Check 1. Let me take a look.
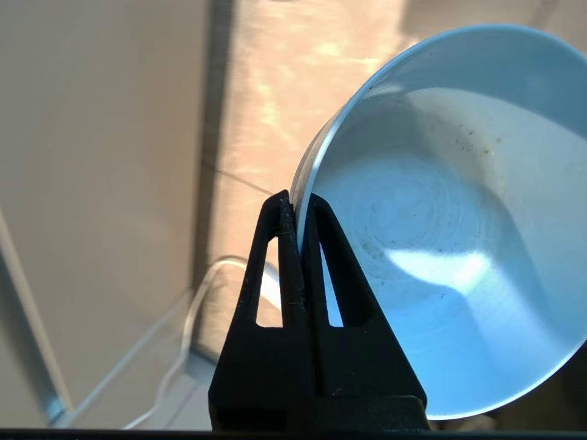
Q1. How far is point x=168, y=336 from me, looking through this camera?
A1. 30.9in

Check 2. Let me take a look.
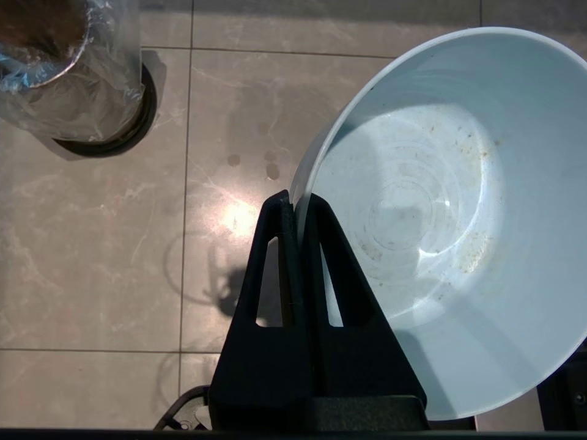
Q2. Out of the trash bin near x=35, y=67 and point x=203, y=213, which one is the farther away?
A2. point x=203, y=213

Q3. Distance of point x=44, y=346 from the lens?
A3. 27.9in

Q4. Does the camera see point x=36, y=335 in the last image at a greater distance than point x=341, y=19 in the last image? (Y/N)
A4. N

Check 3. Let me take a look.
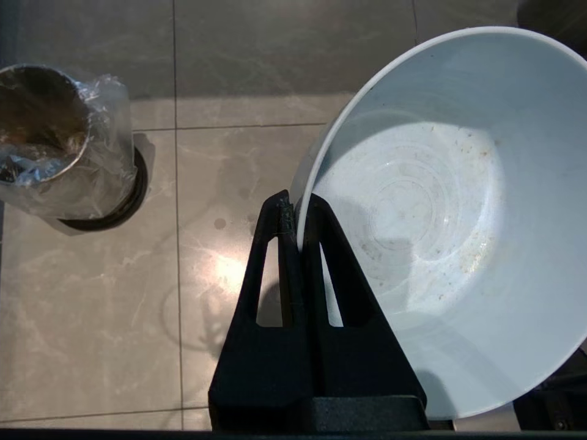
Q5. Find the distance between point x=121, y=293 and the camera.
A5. 31.4in

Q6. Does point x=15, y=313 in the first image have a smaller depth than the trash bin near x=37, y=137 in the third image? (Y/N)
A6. Y

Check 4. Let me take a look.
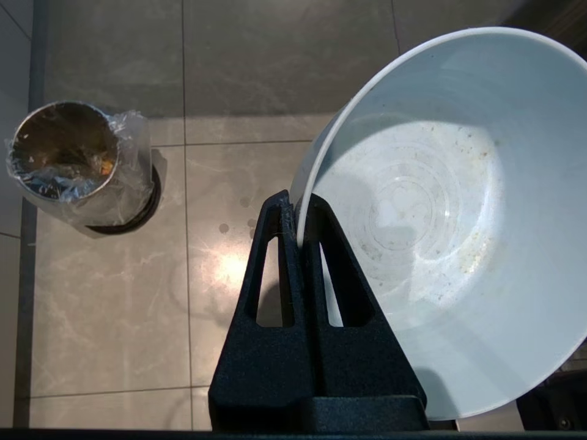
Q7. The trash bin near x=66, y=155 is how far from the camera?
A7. 30.5in

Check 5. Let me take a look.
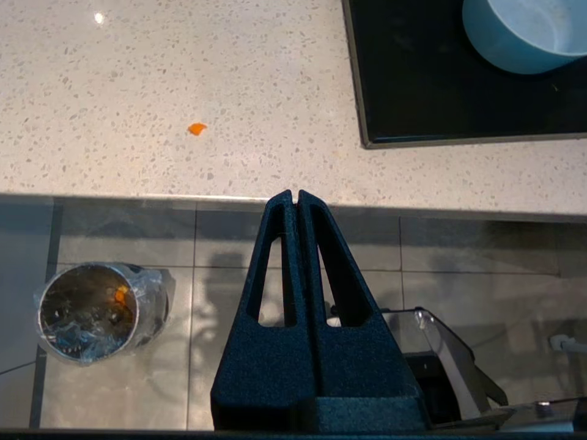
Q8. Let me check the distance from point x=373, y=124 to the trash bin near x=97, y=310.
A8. 30.5in

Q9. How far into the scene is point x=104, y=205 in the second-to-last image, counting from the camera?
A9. 28.3in

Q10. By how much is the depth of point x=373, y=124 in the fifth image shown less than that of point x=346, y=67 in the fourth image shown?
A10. 31.1in

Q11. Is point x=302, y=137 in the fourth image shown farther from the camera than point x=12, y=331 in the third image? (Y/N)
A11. Y

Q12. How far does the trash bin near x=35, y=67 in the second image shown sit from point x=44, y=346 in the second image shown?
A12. 20.4in

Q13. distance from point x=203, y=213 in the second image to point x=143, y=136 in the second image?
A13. 7.5in

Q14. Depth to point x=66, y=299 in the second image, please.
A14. 28.2in

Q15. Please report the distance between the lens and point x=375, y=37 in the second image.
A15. 32.4in

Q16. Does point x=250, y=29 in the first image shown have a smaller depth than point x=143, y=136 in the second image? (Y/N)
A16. Y

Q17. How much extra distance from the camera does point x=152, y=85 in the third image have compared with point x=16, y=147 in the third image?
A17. 12.7in

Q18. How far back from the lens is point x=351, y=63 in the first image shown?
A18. 21.1in

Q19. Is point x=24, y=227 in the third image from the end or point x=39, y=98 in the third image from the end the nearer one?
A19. point x=39, y=98 in the third image from the end

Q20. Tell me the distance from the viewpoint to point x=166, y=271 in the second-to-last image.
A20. 37.2in

